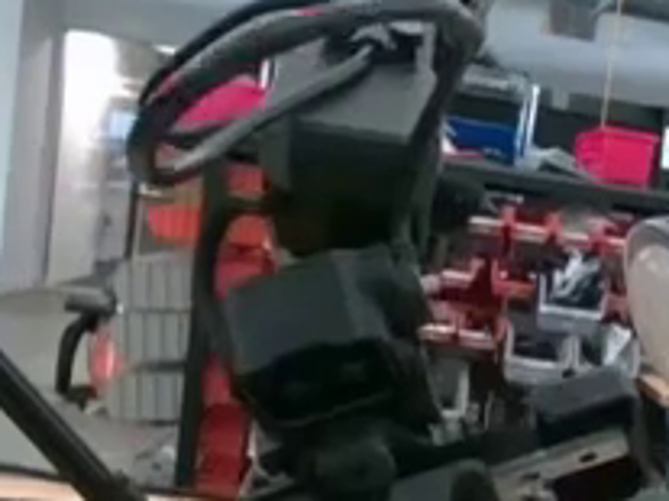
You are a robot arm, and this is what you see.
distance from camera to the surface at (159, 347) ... 285 cm
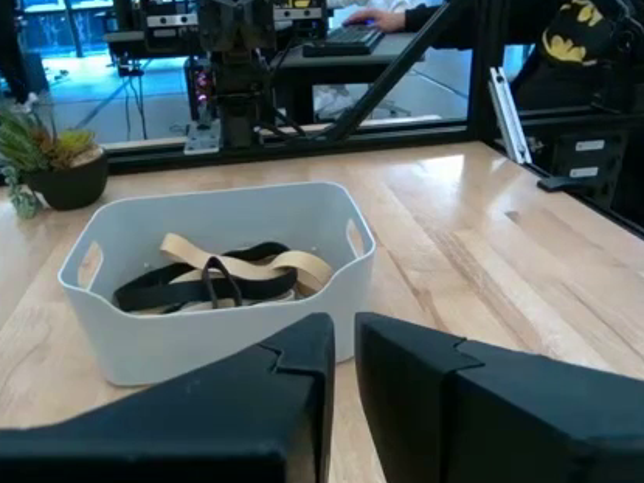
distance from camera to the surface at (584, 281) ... 42 cm
